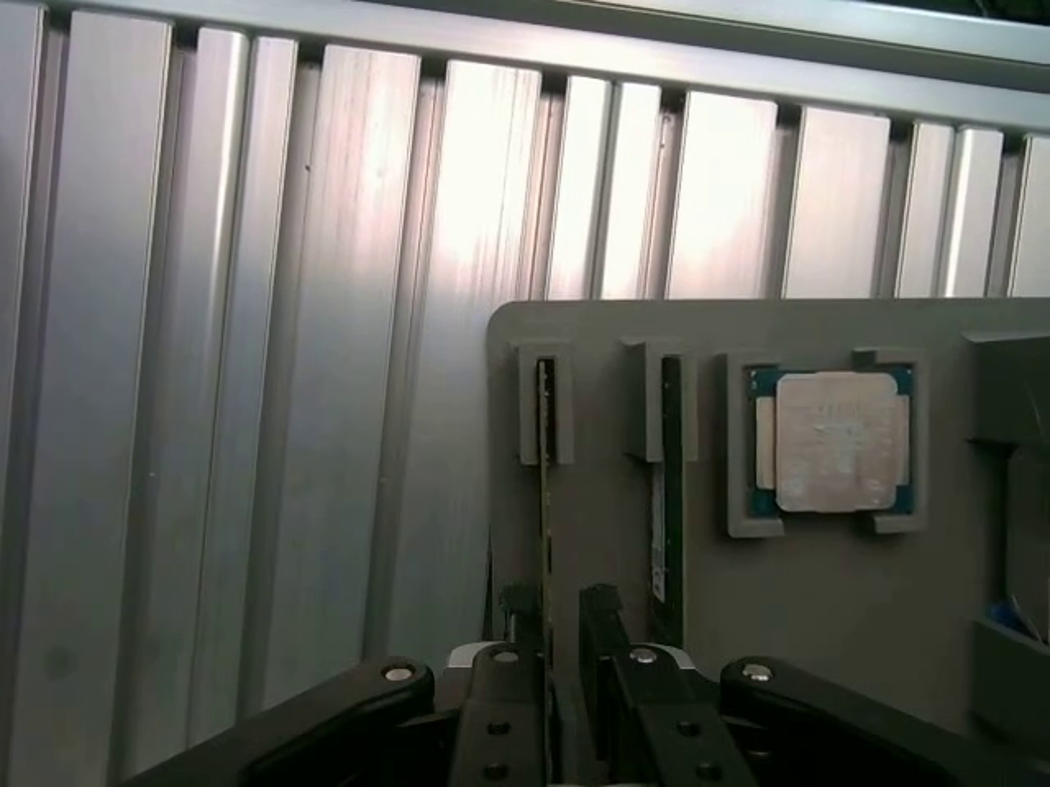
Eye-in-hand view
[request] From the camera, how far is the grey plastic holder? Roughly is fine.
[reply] 8 inches.
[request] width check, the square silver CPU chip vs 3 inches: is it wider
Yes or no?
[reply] No.
